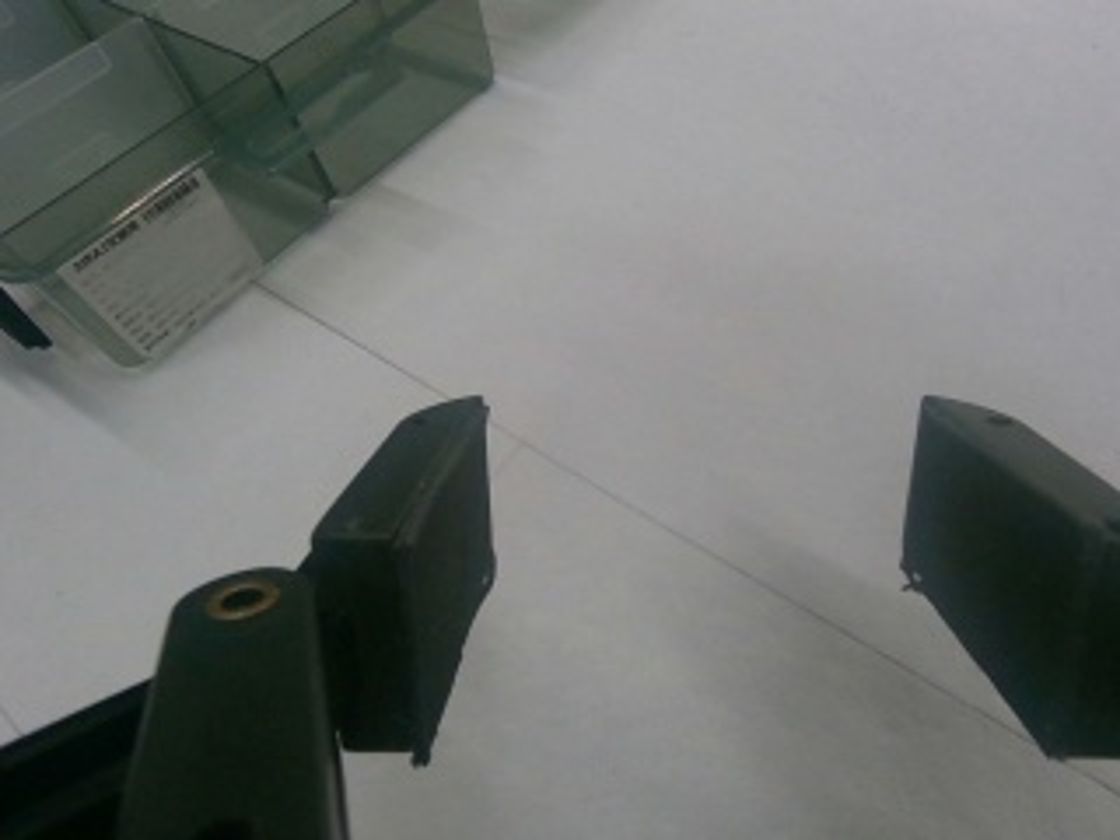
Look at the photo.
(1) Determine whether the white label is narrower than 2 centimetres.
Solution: No
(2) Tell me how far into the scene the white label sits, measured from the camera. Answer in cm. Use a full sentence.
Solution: From where the picture was taken, the white label is about 15.9 centimetres away.
